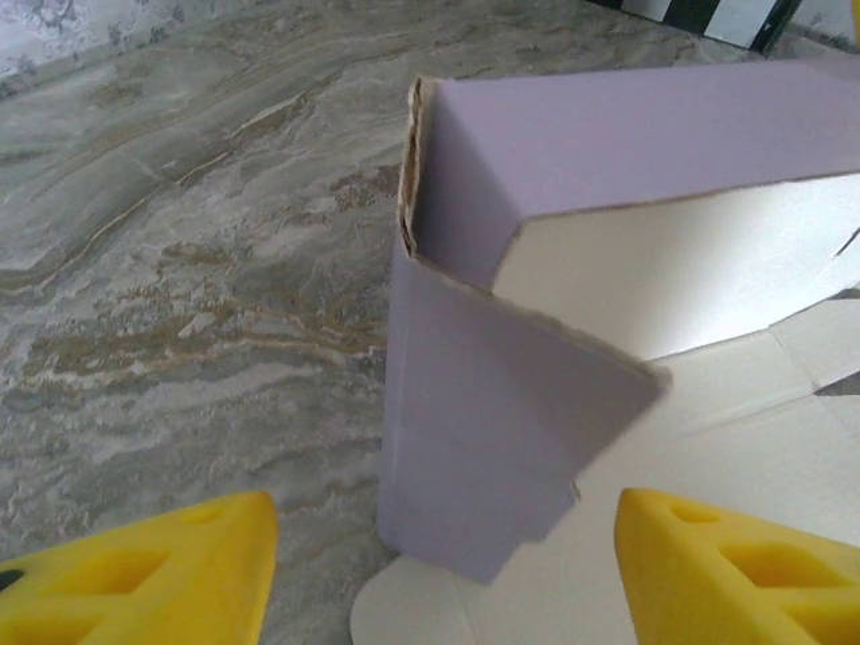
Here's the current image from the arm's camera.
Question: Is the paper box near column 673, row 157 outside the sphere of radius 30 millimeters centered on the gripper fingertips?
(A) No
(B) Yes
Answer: B

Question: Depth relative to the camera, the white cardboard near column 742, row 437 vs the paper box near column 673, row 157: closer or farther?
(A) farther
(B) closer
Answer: A

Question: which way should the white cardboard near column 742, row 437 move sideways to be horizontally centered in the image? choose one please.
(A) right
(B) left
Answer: B

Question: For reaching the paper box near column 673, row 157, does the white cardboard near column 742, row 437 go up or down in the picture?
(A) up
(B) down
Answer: A

